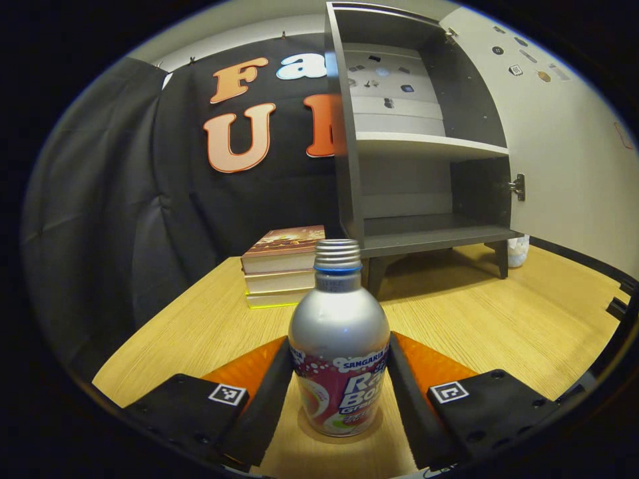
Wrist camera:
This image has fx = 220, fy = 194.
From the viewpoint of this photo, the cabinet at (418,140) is 28.3 cm away.
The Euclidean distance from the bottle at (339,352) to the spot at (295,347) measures 2.7 cm.
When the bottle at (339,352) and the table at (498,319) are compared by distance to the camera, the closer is the bottle.
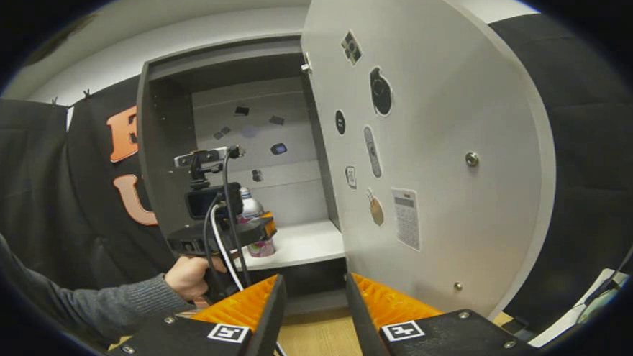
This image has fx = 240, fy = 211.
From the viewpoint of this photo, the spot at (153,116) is 41.3 cm away.
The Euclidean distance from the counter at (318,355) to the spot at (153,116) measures 80.3 cm.
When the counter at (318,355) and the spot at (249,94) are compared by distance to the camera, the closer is the counter at (318,355).
